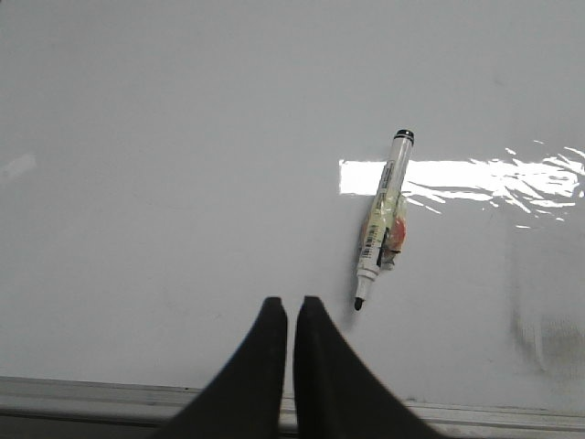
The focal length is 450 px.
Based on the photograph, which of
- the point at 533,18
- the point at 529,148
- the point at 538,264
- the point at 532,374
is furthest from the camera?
the point at 533,18

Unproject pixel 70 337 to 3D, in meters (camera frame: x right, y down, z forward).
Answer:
(-0.146, 0.090, 0.300)

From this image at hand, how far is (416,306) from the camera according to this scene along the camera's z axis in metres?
0.31

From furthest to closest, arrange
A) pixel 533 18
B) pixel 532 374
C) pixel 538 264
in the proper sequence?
pixel 533 18
pixel 538 264
pixel 532 374

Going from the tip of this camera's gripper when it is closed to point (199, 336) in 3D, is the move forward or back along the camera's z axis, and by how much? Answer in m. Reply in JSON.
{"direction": "forward", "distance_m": 0.184}

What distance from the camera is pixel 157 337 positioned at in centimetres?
29.9

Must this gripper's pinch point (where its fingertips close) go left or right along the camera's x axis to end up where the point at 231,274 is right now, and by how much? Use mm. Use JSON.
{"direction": "left", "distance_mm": 43}

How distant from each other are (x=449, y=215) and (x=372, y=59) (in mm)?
155

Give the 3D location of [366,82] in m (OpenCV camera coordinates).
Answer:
(0.063, -0.102, 0.388)

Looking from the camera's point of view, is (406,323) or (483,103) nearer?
(406,323)

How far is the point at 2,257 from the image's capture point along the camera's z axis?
1.062ft

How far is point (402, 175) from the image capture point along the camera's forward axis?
327 mm

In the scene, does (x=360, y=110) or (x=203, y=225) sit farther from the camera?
(x=360, y=110)

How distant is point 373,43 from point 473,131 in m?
0.12

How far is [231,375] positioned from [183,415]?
0.042 ft

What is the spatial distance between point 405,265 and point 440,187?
0.07 metres

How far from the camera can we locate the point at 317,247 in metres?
0.33

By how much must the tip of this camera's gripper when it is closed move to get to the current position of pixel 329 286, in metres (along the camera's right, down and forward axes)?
(0.026, 0.026, 0.197)

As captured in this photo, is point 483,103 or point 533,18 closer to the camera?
point 483,103

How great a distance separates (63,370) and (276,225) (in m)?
0.17

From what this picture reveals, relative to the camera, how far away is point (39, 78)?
1.287ft

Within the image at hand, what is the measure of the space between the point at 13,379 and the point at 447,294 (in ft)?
0.95

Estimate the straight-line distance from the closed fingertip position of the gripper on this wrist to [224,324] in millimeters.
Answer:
199

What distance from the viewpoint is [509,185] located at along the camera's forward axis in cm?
34.6

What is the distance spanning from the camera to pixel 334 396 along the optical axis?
7.2 cm

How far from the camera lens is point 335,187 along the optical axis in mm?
346

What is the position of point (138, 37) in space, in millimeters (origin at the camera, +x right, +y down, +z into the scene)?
(-140, -149, 411)
